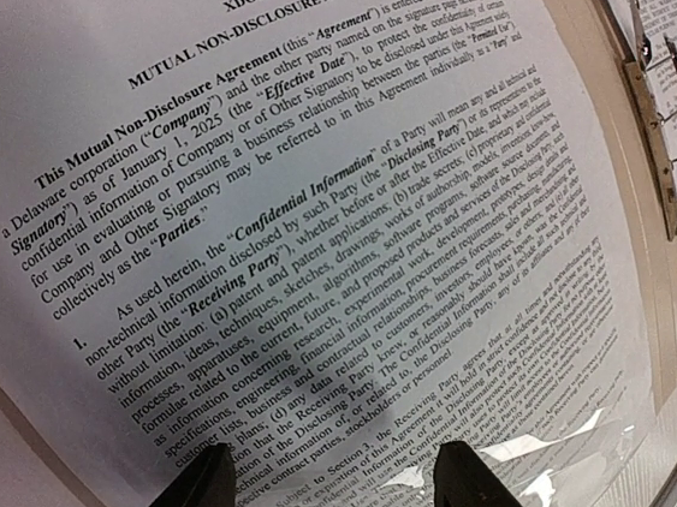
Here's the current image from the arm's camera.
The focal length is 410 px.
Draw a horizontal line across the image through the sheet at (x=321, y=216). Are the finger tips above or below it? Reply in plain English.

The finger tips appear below the sheet at (x=321, y=216) in the image.

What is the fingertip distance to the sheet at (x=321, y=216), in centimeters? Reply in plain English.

Approximately 6.2 cm.

